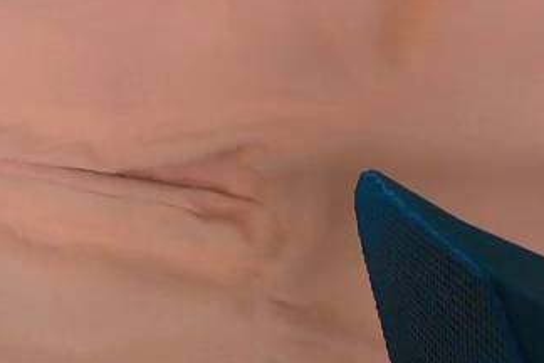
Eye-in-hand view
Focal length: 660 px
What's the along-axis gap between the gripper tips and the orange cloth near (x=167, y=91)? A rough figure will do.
9 cm in the pointing direction.
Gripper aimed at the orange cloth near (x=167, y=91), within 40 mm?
no
